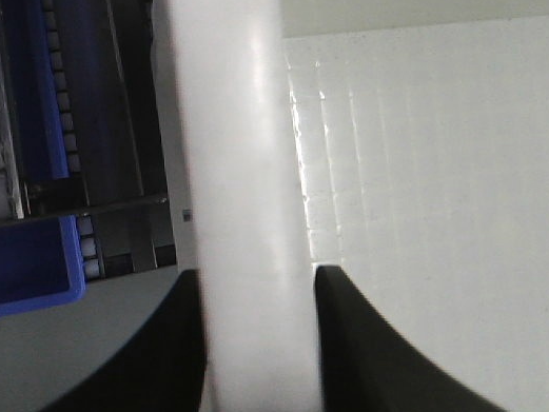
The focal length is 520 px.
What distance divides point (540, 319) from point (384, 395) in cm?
29.2

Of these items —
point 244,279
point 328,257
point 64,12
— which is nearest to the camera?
point 244,279

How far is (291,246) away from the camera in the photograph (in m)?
0.09

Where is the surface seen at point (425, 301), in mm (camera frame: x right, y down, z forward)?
(86, 55, 306)

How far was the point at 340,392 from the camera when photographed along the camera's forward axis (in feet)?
0.31

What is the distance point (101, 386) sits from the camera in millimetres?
74

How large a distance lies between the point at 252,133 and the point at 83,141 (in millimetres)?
338

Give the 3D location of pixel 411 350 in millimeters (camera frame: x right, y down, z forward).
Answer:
(22, 23, 87)

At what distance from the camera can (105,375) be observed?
0.08 meters

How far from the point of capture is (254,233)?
8.4cm

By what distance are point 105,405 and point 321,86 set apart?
246 mm

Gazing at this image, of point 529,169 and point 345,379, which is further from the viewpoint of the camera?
point 529,169

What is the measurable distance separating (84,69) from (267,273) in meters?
0.32

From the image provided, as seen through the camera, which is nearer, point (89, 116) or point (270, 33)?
point (270, 33)

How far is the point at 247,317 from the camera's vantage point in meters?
0.08

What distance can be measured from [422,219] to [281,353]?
0.23m

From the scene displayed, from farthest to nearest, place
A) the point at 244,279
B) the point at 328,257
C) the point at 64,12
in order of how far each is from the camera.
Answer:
1. the point at 64,12
2. the point at 328,257
3. the point at 244,279

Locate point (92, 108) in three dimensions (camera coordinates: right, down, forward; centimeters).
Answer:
(-12.7, -6.8, 35.7)

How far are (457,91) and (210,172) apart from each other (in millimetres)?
263

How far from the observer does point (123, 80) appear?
35.9 centimetres

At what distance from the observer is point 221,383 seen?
0.277ft

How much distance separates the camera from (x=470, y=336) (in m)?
0.31
